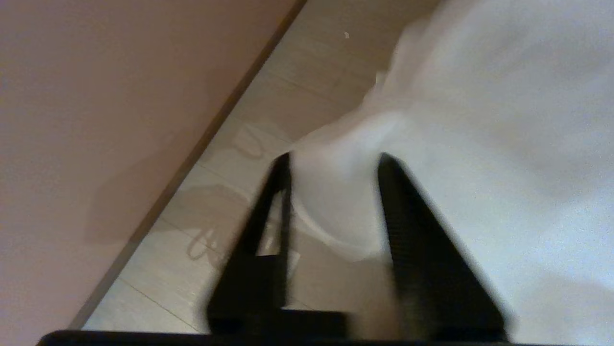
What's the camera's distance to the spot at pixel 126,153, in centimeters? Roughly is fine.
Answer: 72
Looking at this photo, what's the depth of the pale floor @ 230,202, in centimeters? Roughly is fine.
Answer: 93
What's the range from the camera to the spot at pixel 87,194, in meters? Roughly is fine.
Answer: 0.67
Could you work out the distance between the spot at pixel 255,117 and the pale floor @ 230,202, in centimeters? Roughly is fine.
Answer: 28
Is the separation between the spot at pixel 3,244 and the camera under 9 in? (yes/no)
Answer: No.
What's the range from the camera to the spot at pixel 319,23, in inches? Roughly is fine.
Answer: 43
